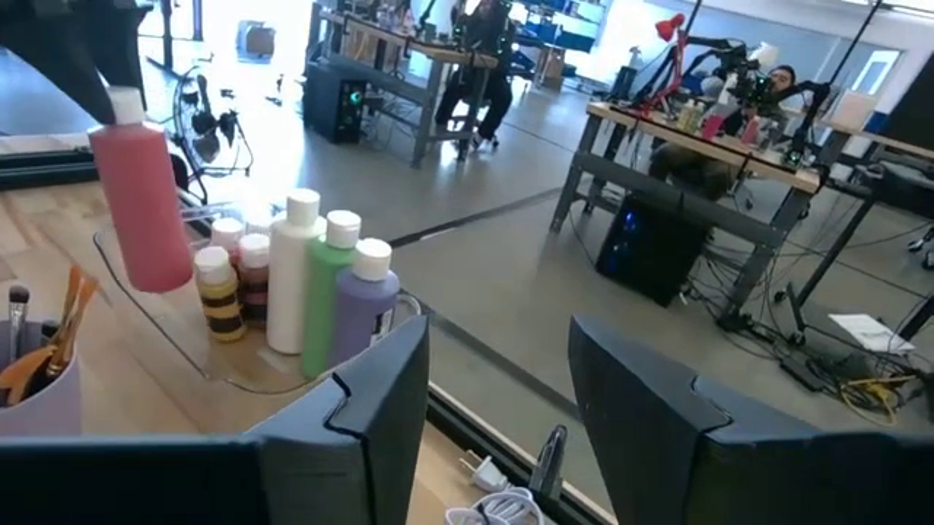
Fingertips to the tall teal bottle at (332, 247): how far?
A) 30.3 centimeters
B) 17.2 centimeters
A
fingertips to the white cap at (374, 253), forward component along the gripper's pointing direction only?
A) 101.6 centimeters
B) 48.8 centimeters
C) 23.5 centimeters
C
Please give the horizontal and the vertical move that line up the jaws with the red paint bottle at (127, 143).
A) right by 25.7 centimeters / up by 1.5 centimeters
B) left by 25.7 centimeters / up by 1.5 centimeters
B
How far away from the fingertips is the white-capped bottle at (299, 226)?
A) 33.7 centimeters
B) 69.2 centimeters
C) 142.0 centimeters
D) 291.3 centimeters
A
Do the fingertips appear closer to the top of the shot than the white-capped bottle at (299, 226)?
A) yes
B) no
B
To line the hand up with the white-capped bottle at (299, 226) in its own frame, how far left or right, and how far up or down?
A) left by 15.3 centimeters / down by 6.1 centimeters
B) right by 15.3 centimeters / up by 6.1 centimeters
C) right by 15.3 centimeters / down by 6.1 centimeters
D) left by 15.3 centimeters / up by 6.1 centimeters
A
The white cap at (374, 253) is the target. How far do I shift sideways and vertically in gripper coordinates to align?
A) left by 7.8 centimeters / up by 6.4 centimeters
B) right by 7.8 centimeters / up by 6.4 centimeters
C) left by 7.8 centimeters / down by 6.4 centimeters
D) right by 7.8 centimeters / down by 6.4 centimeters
C
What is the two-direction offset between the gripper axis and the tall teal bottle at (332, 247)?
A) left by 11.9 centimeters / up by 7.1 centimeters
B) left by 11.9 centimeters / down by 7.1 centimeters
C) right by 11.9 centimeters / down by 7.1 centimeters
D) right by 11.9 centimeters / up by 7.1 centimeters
B
